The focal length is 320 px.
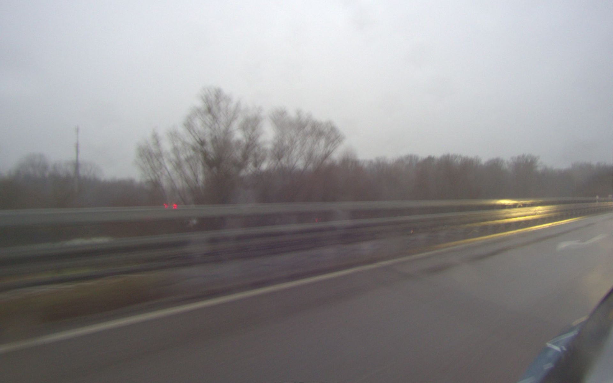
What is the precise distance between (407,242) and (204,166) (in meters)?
35.9

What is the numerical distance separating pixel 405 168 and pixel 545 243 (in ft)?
90.6

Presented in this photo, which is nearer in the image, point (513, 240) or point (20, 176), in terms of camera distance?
point (513, 240)

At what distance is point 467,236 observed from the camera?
10.3 metres

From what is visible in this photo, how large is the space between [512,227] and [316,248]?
14.7m

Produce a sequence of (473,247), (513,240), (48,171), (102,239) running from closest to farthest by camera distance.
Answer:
1. (102,239)
2. (473,247)
3. (513,240)
4. (48,171)

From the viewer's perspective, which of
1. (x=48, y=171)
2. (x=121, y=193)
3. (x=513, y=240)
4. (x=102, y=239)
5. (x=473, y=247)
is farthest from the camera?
(x=121, y=193)

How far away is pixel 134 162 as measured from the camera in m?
54.6

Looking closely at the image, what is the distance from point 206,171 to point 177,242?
944 cm

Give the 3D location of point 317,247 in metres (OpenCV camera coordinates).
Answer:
(1.30, 4.93, 27.28)

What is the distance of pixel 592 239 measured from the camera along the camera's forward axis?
10302mm

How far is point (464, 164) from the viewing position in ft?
102

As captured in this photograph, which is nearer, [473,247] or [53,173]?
[473,247]

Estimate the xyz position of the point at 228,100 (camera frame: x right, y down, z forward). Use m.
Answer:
(-0.49, -0.56, 2.10)

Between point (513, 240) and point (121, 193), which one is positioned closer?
point (513, 240)

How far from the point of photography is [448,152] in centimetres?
3004

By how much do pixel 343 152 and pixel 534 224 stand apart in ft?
68.3

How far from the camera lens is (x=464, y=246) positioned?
8692mm

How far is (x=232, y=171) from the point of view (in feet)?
136

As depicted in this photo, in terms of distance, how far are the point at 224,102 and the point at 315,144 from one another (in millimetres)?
45912

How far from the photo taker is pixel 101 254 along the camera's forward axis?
48.2 metres

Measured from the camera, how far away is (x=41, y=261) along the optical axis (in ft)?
145

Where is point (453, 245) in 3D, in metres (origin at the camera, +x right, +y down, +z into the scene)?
(4.26, 1.58, 8.95)
